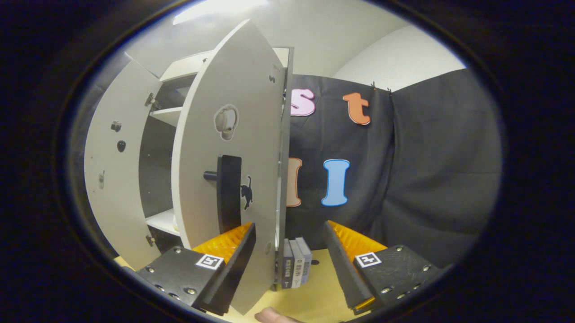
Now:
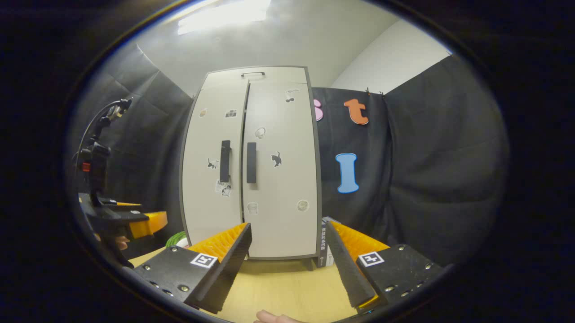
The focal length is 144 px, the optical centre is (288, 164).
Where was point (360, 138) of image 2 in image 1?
[358, 142]
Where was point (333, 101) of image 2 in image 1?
[329, 93]
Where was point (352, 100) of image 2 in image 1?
[353, 94]
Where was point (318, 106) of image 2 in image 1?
[309, 97]
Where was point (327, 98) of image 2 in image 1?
[322, 89]
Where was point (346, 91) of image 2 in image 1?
[347, 83]
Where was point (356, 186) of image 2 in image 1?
[344, 199]
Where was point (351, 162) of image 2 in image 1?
[342, 170]
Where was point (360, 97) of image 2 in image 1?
[363, 92]
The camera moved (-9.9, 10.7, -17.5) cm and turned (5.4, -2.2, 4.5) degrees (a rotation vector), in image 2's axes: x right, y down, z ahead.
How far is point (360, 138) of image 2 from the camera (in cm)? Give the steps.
Match in image 1: (358, 142)
Lens distortion: too large to triangulate
Depth ≈ 99.0 cm
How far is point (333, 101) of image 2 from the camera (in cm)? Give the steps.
Match in image 1: (329, 93)
Lens distortion: too large to triangulate
Depth ≈ 104.1 cm
